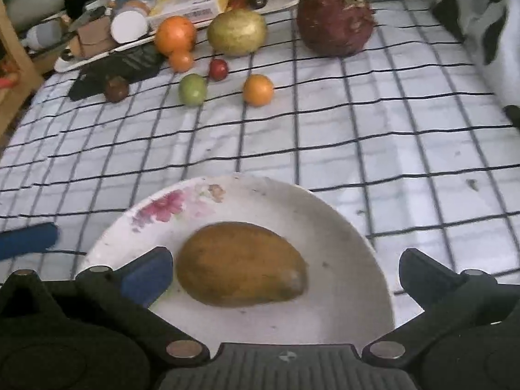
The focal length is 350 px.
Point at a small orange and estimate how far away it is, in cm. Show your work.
Location: (259, 88)
Edges: (257, 106), (259, 74)
Span in the image = sqrt((259 - 257)**2 + (106 - 74)**2) = 32 px
Physical span ~ 2.8 cm
Depth = focal length * physical span / span in the image = 350 * 2.8 / 32 = 30.6 cm
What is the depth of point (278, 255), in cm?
17.6
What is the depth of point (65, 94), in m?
0.410
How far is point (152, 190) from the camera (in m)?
0.270
